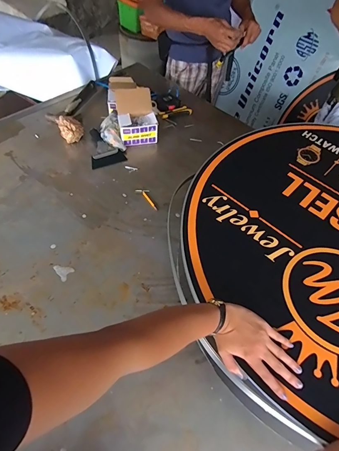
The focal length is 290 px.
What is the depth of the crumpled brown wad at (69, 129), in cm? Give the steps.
Edges: (69, 116), (69, 144)
Physical size ≈ 9.8 cm
Size in pixels = 144 - 116 = 28 px
Depth = focal length * physical size / size in pixels = 290 * 9.8 / 28 = 101.5 cm
